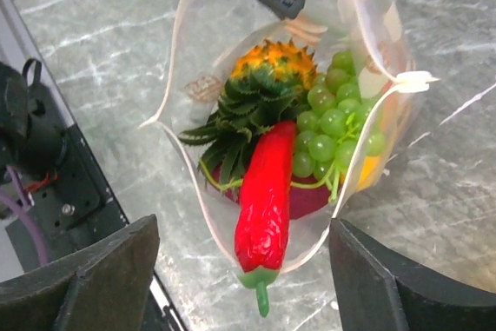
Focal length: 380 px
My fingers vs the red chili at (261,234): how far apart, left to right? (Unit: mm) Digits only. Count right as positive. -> 7
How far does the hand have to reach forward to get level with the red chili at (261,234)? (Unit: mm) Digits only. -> 21
